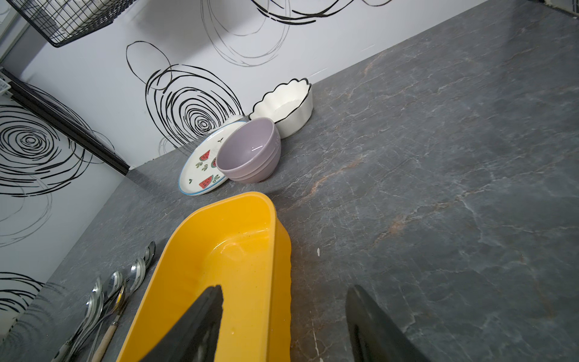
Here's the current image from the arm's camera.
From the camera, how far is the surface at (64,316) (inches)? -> 15.9in
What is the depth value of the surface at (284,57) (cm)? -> 48.6cm
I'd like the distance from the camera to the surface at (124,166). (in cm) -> 81.9cm
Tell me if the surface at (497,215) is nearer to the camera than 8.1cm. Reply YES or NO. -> NO
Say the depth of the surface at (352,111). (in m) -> 0.349m
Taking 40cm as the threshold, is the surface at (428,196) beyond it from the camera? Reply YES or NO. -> NO
